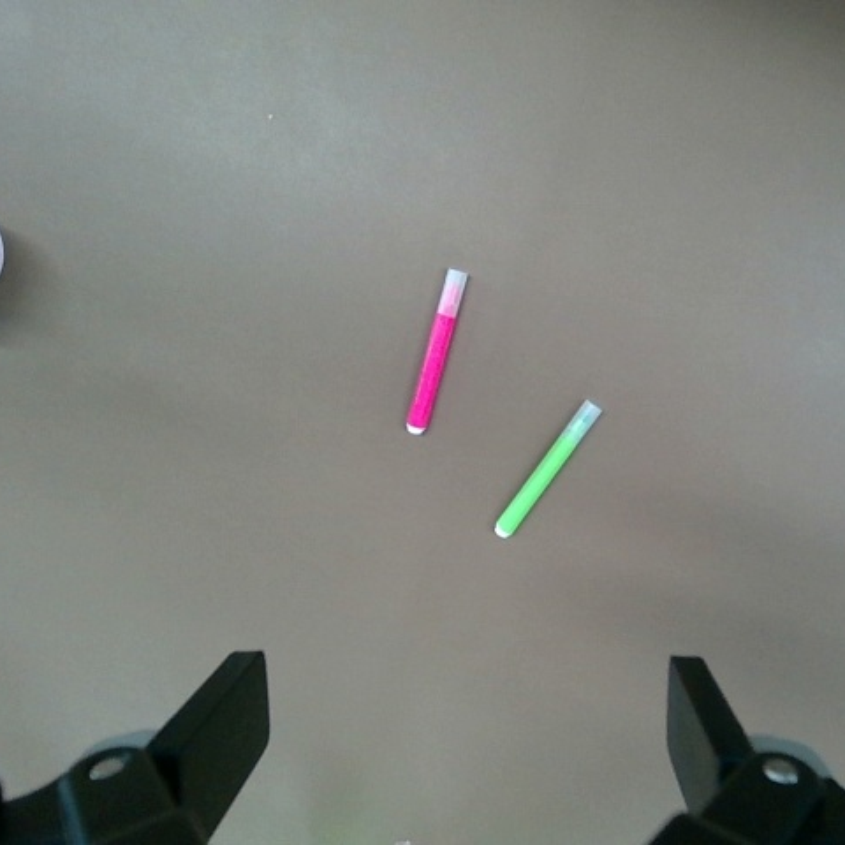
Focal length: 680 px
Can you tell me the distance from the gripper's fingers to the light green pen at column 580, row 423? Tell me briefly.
It measures 39 cm.
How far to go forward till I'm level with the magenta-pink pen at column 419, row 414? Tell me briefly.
39 cm forward.
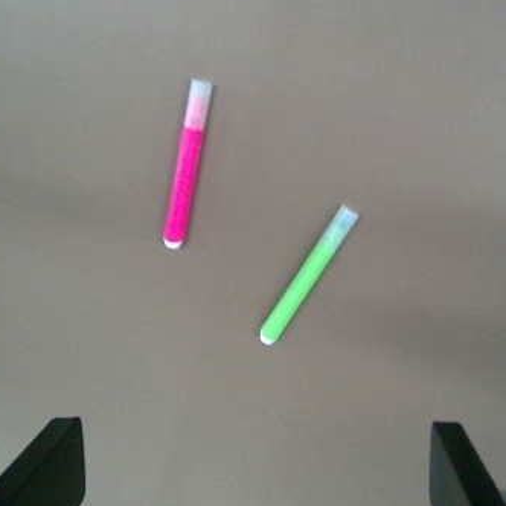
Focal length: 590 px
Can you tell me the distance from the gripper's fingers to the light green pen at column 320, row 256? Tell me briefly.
It measures 30 cm.
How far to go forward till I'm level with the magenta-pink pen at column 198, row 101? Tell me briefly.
29 cm forward.
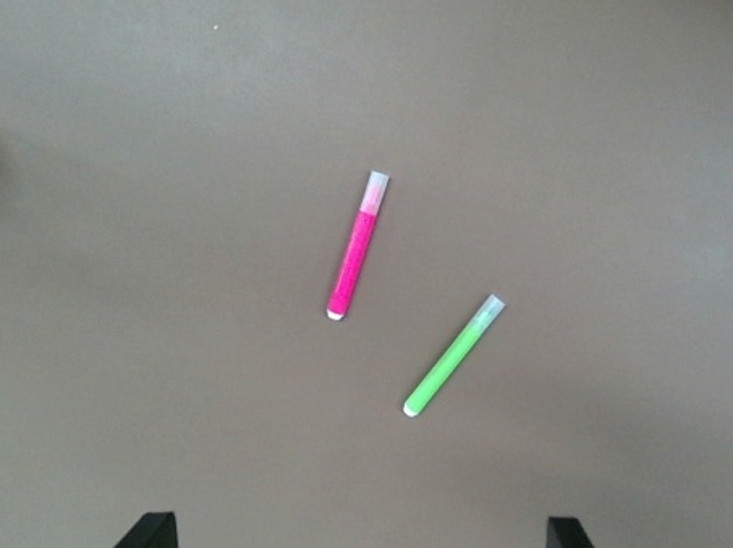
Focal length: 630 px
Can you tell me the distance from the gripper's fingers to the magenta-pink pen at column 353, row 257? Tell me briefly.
It measures 40 cm.
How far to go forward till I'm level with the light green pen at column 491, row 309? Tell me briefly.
39 cm forward.
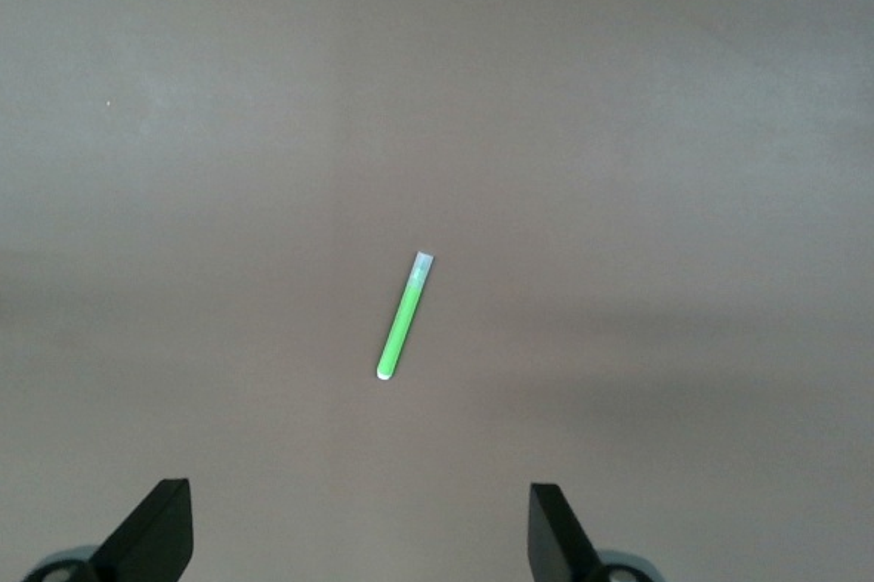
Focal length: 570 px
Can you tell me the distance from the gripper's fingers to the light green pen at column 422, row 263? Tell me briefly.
It measures 40 cm.
